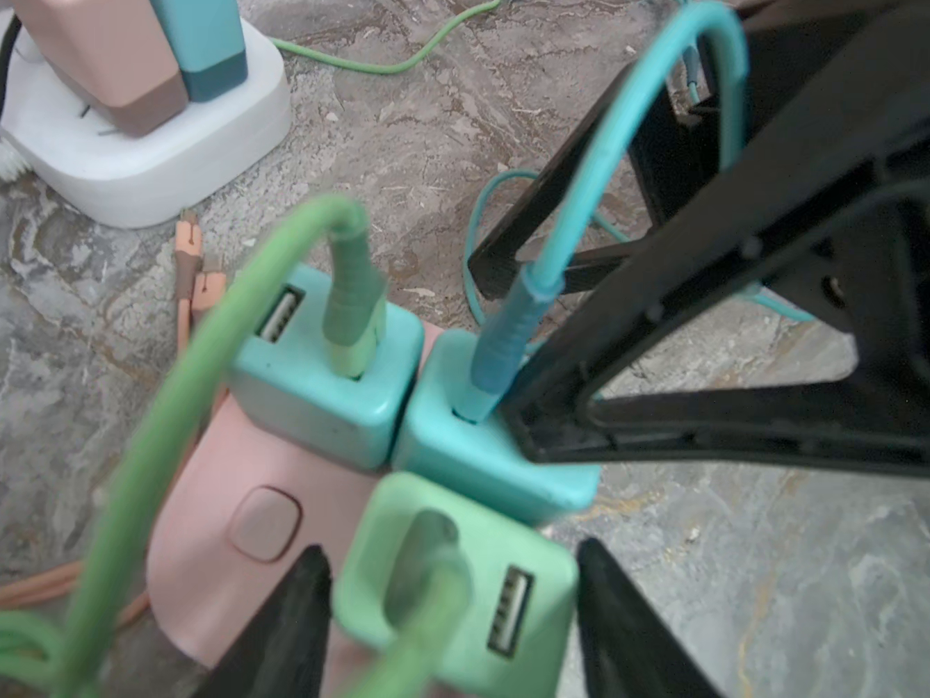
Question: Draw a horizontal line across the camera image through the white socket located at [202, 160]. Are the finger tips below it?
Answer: Yes.

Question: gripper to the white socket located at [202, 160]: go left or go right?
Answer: Left.

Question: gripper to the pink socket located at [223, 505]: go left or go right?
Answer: Left.

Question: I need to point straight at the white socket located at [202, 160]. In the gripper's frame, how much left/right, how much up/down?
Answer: It's 9.4cm to the left and 5.1cm up in the gripper's frame.

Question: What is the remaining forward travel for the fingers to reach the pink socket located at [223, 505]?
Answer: Something like 1.5cm.

